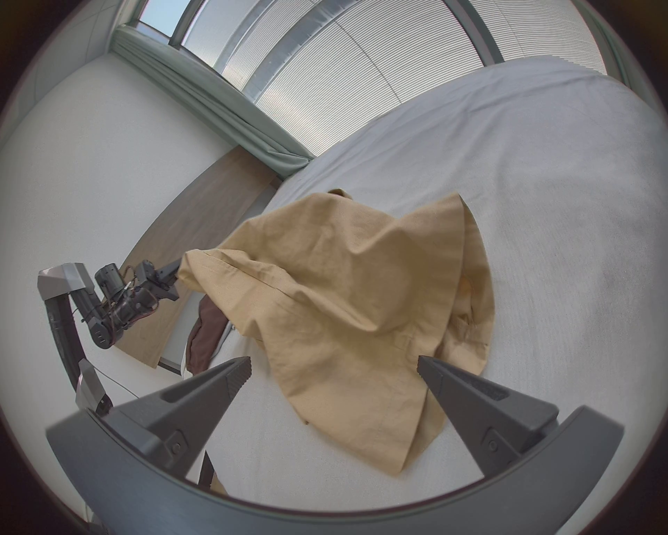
what depth is point (x=280, y=371) at
Relative to the camera, point (x=280, y=371) sits at a depth of 14 centimetres.

Between point (x=432, y=117) and point (x=350, y=131), which is nearer the lens?
In this photo, of point (x=350, y=131) and point (x=432, y=117), the one closer to the camera is point (x=432, y=117).

Can you tell how far point (x=306, y=112) is from the camera?
The range from the camera to point (x=306, y=112) is 95 centimetres.

From this vantage point, how far off is point (x=277, y=123)?
The estimated depth of point (x=277, y=123) from the camera is 97 centimetres.

Checking: how far is point (x=181, y=196) from my camera right now?
Point (x=181, y=196) has a depth from the camera of 80 centimetres.

Point (x=181, y=196) to point (x=432, y=117), how far?
The 3D distance between point (x=181, y=196) and point (x=432, y=117) comes to 122 centimetres.

Estimate depth: point (x=179, y=189).
The distance between the lens and point (x=179, y=189) is 82 centimetres.

what's the real distance point (x=350, y=131) to point (x=280, y=371)
Measured in 3D, the distance from point (x=350, y=131) to point (x=280, y=371) is 132 centimetres.

